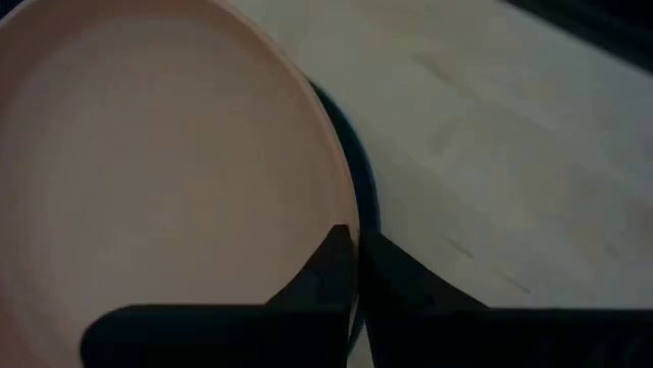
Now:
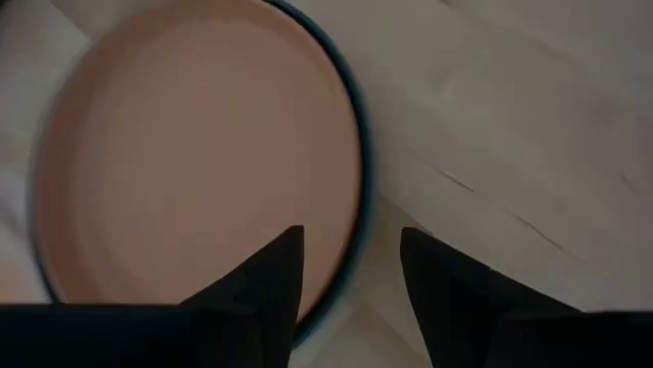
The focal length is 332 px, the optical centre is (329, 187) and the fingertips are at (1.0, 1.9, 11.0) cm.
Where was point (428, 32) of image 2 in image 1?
[429, 99]
